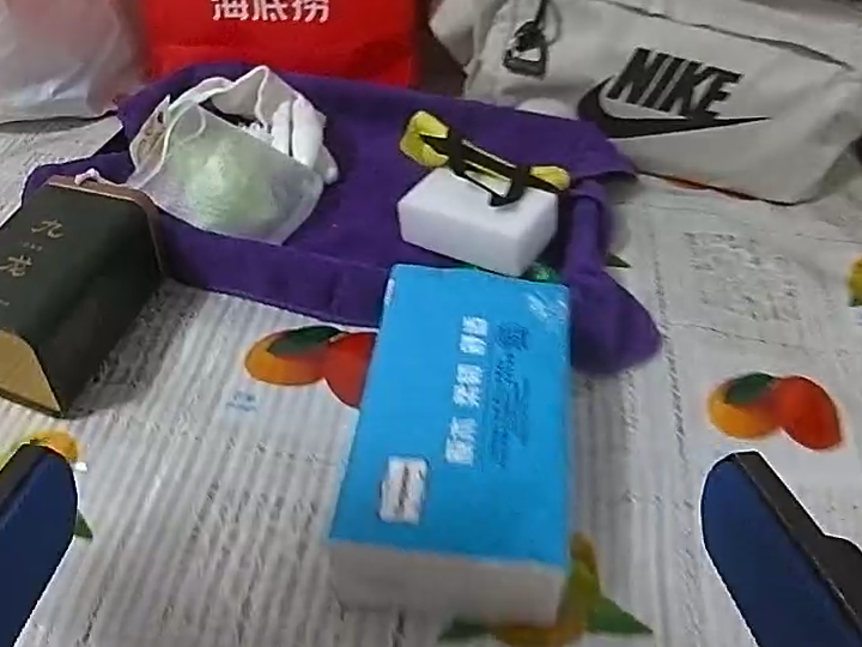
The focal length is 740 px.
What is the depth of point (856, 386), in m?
0.370
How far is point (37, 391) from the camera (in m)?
0.339
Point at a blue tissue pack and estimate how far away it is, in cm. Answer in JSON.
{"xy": [450, 511], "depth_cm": 25.5}
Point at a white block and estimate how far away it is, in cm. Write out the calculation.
Location: (450, 218)
Opposite edges: (397, 205), (551, 238)
Span in pixels = sqrt((551 - 397)^2 + (238 - 205)^2) = 157 px
True span ≈ 9.2 cm
Depth = focal length * true span / span in pixels = 740 * 9.2 / 157 = 43.4 cm
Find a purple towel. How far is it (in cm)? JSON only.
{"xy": [331, 272], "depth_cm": 39.7}
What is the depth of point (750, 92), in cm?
48.1
